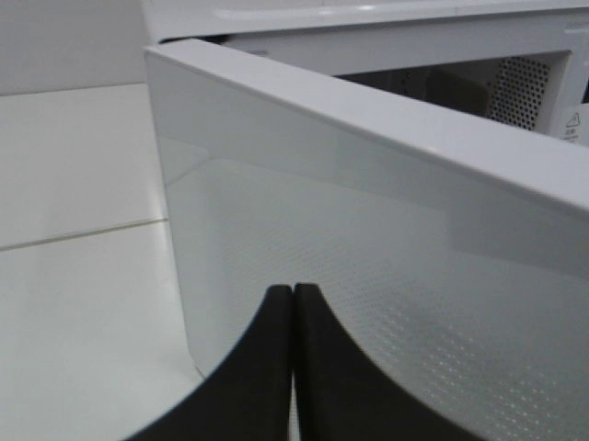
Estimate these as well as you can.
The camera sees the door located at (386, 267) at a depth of 0.133 m.
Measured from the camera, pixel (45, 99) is 0.820 m away.
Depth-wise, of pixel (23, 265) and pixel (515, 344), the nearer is pixel (515, 344).
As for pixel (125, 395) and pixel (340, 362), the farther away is pixel (125, 395).
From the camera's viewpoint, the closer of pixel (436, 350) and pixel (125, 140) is pixel (436, 350).
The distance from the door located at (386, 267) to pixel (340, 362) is 0.057 m.
